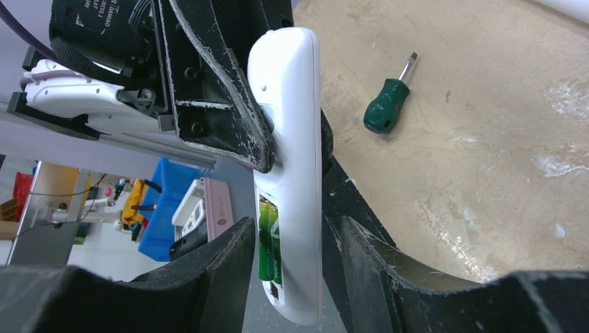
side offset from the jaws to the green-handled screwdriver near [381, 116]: Right by 9.0 cm.
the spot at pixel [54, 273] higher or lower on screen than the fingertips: Lower.
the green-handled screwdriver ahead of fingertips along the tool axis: 18.1 cm.
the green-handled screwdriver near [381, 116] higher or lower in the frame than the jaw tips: Higher.
